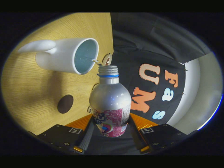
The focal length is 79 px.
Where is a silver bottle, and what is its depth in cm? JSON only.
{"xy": [110, 100], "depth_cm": 9.2}
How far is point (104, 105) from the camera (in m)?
0.09
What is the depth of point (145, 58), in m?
0.90
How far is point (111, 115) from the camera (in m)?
0.09
